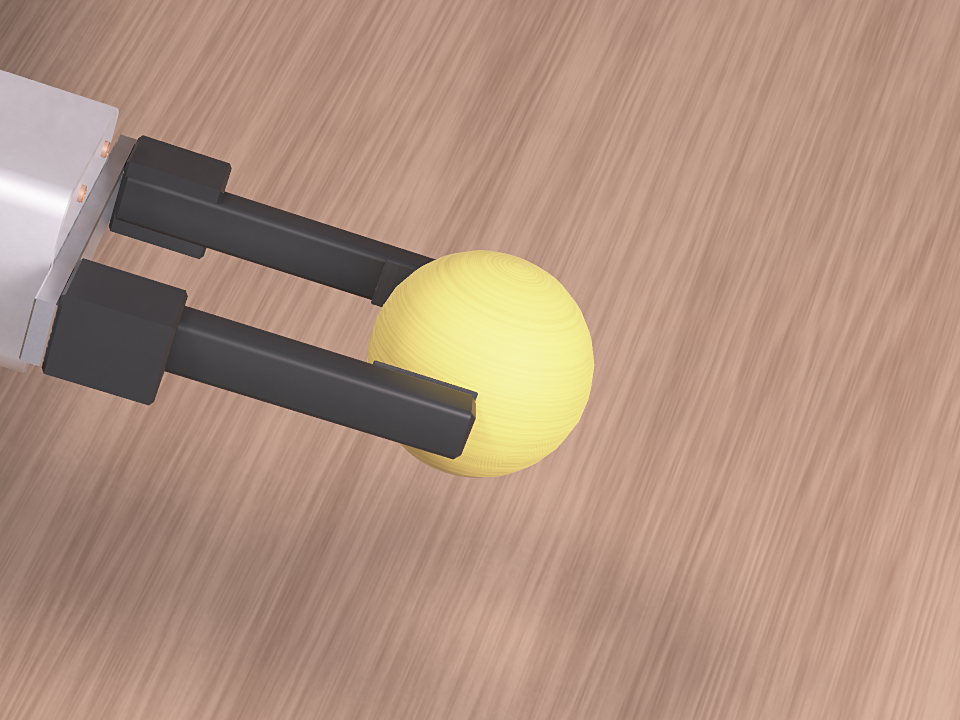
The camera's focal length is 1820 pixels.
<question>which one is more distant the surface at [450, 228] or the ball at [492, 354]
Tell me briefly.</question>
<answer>The surface at [450, 228].</answer>
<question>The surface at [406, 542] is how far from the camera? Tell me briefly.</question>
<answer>Maybe 815 mm.</answer>
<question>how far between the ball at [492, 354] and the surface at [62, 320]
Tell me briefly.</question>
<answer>Looks like 117 mm.</answer>
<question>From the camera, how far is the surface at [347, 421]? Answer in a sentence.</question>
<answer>It's roughly 491 mm from the lens.</answer>
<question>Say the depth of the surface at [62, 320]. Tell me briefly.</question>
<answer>About 465 mm.</answer>
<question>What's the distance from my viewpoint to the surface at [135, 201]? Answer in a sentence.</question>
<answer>It's about 551 mm away.</answer>
